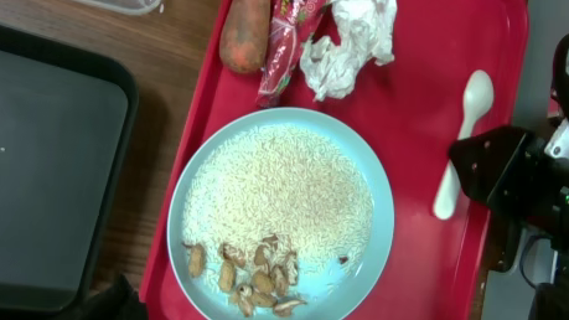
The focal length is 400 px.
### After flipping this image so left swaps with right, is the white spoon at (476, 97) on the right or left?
Left.

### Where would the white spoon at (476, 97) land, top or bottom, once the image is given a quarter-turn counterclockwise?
Top.

